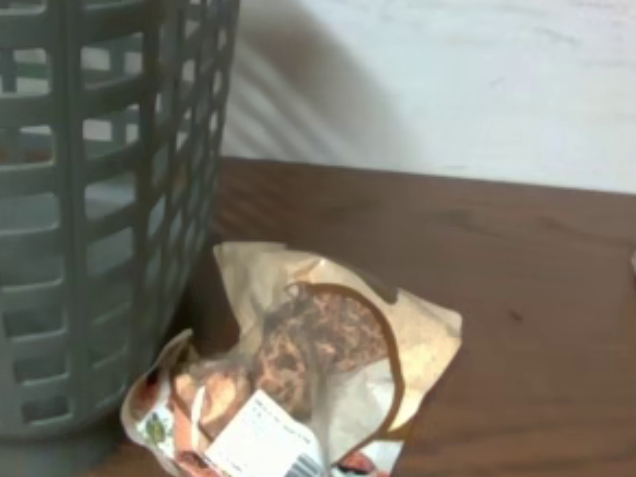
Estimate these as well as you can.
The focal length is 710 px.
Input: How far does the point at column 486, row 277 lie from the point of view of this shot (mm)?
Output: approximately 484 mm
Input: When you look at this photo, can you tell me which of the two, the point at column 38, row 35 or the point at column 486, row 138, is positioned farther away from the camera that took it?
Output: the point at column 486, row 138
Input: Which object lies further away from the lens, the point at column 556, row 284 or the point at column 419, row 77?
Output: the point at column 419, row 77
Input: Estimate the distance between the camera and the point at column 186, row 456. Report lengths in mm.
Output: approximately 283 mm
